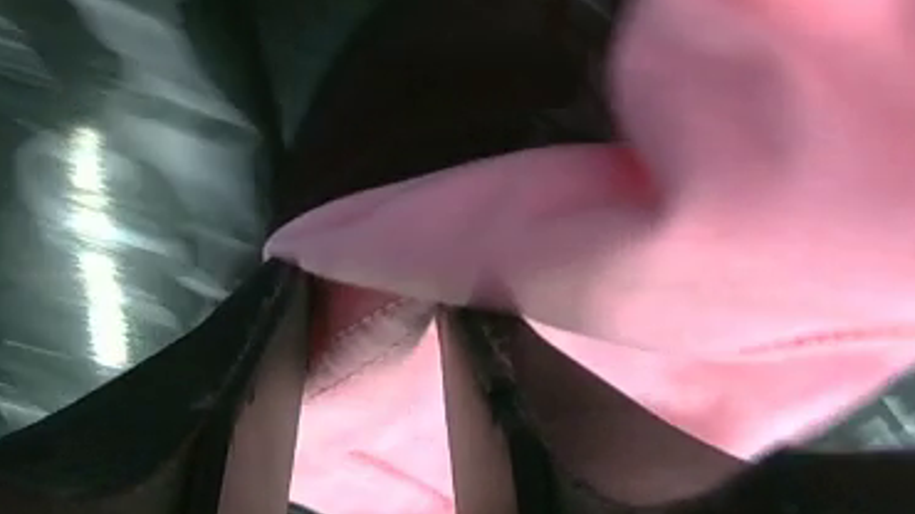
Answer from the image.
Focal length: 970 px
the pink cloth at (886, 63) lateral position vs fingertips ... 0.06 meters to the right.
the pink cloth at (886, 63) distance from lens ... 0.12 meters.
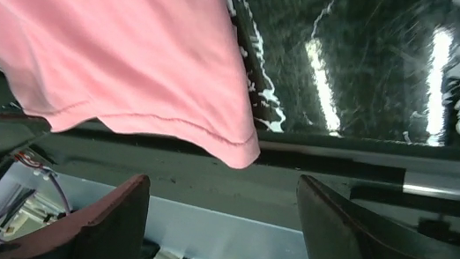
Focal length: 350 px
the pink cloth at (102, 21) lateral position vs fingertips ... 0.06 meters to the left.
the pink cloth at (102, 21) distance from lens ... 0.17 meters.
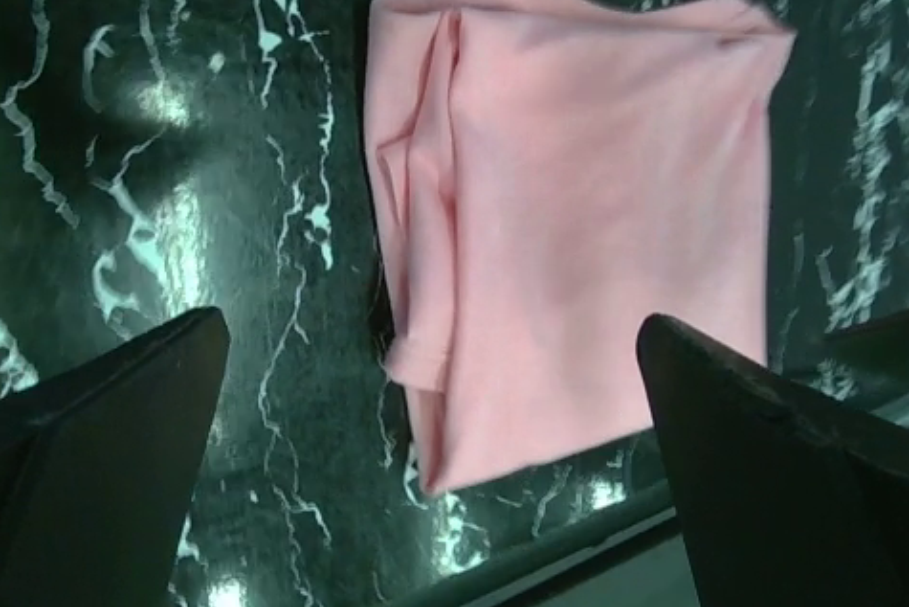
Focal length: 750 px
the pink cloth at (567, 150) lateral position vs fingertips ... 0.06 meters to the right.
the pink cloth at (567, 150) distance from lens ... 0.32 meters.
